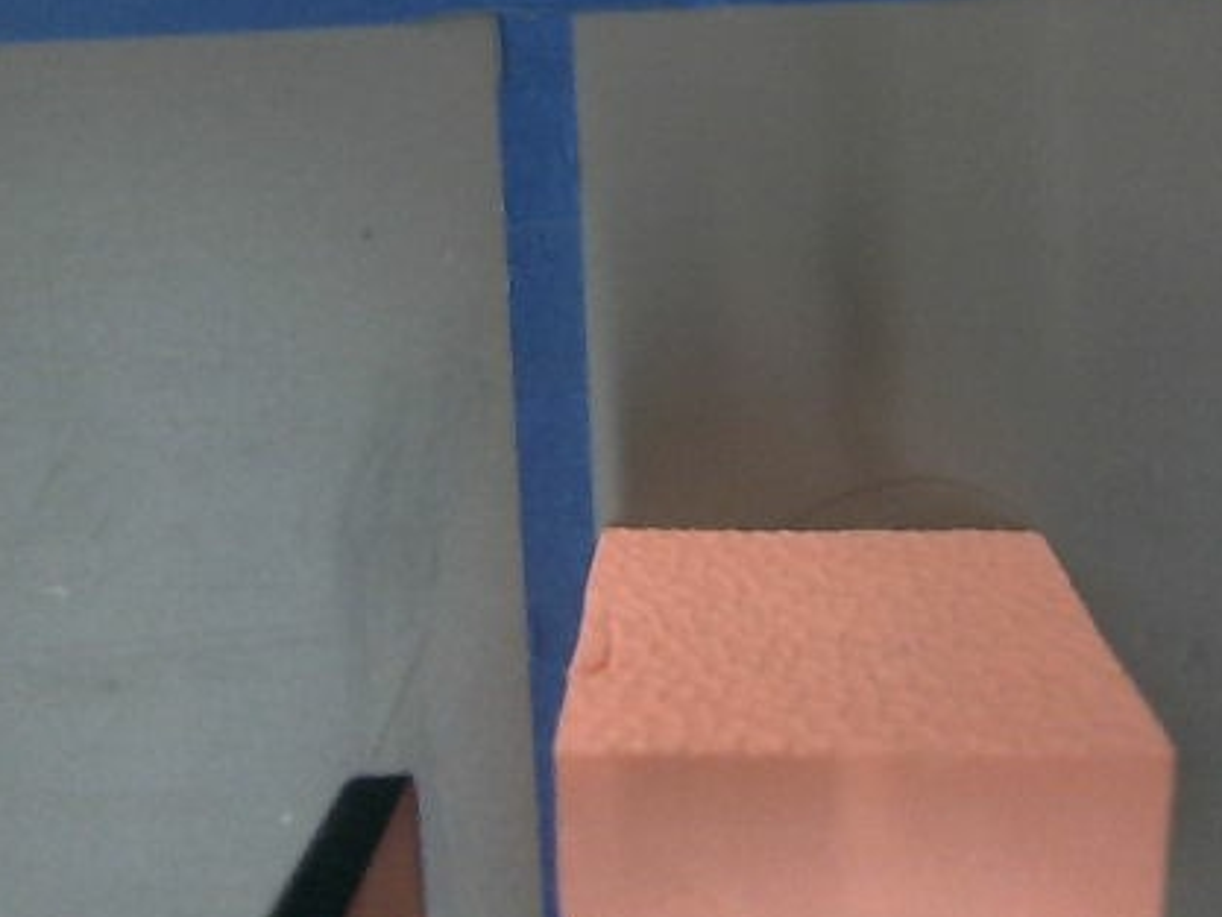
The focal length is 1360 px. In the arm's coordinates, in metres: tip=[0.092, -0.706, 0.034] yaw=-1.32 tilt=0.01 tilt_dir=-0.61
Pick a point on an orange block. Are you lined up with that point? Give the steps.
Orange block: at (848, 771)
Going straight down, the gripper lands at: (825, 799)
Error right in the image ≈ 0.000 m
Error up in the image ≈ 0.017 m
Image right, in the arm's axes = (cos(yaw), sin(yaw)) = (cos(-1.32), sin(-1.32)) = (0.248, -0.969)
Image up, in the arm's axes = (-sin(yaw), cos(yaw)) = (0.969, 0.248)
Move = error right × image right + error up × image up = 0.000 × (0.248, -0.969) + 0.017 × (0.969, 0.248) = (0.016, 0.004) m
New position = tip + move = (0.092, -0.706) + (0.016, 0.004) = (0.108, -0.702) m
Length of the move = √(0.016² + 0.004²) = 0.016 m
Lined up (within 0.02 m)? 0.016 < 0.02, so yes
